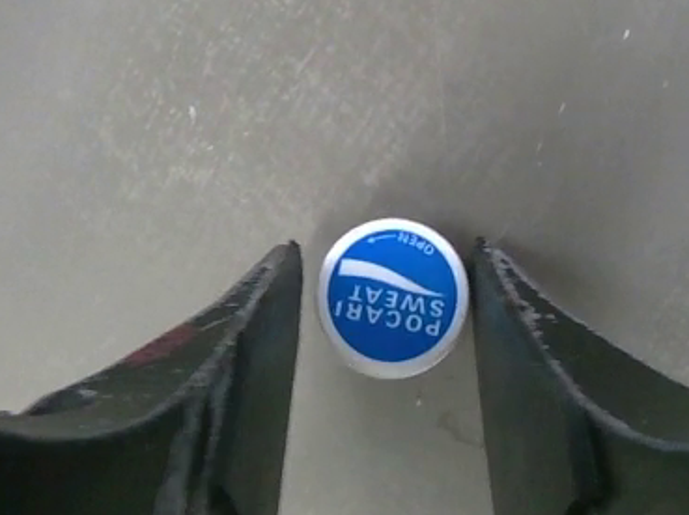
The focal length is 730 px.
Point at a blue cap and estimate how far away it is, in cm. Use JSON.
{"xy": [394, 277], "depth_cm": 13.9}
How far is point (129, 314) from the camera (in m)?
0.171
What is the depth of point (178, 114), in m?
0.167
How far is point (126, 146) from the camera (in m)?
0.170
